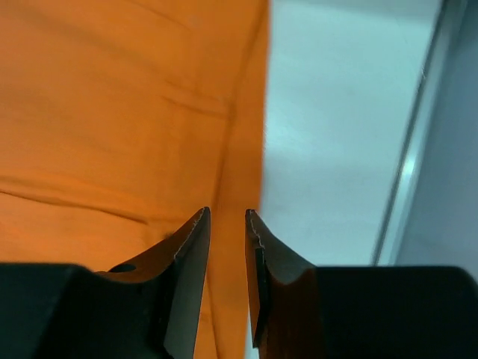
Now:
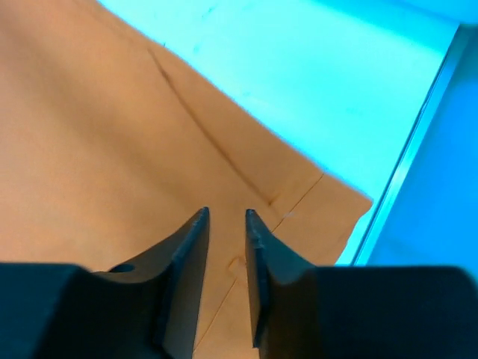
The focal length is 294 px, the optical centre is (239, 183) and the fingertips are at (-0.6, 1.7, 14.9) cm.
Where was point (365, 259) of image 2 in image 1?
[386, 258]
